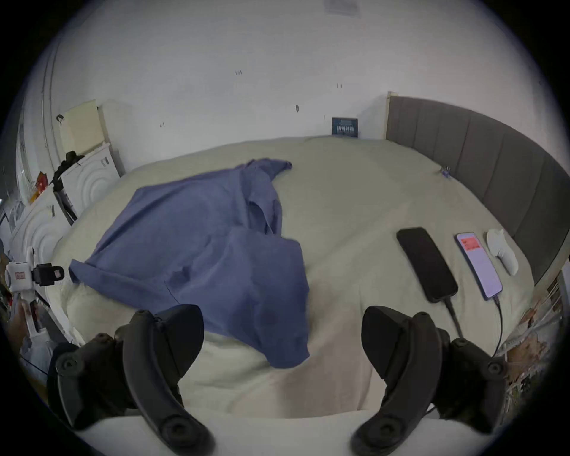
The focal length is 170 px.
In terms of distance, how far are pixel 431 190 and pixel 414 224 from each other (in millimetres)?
188

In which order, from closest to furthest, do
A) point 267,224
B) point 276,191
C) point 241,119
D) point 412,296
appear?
point 412,296 → point 267,224 → point 276,191 → point 241,119

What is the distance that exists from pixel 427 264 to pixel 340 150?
570mm

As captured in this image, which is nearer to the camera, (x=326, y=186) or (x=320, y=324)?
(x=320, y=324)

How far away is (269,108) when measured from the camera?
2.847 ft

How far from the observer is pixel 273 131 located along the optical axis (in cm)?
96.7

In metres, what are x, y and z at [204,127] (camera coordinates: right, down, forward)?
(-0.540, -0.679, 0.920)

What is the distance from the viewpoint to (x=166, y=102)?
29.78 inches

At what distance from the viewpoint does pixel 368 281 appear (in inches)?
8.26

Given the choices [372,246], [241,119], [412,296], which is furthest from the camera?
[241,119]

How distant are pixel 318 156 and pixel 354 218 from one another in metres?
0.367

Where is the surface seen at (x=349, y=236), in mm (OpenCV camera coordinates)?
(109, 14, 272)

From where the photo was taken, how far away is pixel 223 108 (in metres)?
0.848

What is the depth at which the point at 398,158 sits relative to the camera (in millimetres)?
522

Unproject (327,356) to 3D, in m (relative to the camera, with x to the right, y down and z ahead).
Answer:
(0.046, 0.141, 0.147)

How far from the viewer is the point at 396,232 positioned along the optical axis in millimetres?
267

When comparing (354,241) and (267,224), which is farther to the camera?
(267,224)

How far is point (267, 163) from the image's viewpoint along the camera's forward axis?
0.451m

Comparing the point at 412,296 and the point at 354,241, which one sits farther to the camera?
the point at 354,241

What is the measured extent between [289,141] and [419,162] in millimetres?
639

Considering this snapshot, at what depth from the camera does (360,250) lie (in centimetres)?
24.9

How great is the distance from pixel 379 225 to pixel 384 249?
0.057 m

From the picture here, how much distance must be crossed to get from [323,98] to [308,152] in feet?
1.817
